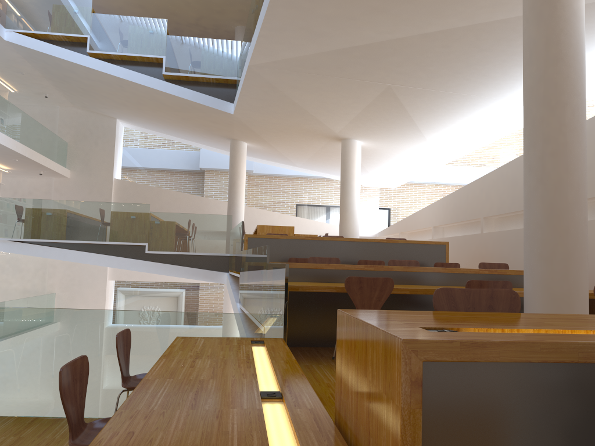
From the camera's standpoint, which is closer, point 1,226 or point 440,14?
point 440,14

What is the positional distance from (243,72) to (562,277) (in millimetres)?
5982

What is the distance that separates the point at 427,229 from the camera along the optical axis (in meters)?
11.6

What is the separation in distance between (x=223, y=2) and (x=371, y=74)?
6530mm

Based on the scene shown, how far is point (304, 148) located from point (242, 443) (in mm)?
11208

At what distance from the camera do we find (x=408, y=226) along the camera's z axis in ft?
40.3

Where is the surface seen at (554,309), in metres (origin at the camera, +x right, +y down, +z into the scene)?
(1.80, 0.60, 3.60)

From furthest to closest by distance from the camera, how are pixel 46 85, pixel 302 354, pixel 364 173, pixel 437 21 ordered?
pixel 364 173
pixel 46 85
pixel 437 21
pixel 302 354

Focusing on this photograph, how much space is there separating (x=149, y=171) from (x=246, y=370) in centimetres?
1298

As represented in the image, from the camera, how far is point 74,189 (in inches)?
556

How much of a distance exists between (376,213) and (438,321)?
14006 millimetres

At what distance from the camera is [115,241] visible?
32.6 feet

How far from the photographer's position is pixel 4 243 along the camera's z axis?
9723mm

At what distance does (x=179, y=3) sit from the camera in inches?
489

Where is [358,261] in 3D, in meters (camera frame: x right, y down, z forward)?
(0.84, 0.54, 7.16)

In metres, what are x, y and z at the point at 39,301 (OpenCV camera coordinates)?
(-6.35, 1.94, 12.70)

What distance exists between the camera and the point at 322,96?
8.25 m

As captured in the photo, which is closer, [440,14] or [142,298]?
[440,14]

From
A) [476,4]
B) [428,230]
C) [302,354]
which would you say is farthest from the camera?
[428,230]

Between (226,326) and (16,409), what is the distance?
5.20 feet

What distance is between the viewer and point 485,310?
220cm

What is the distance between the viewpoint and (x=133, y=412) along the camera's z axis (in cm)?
182
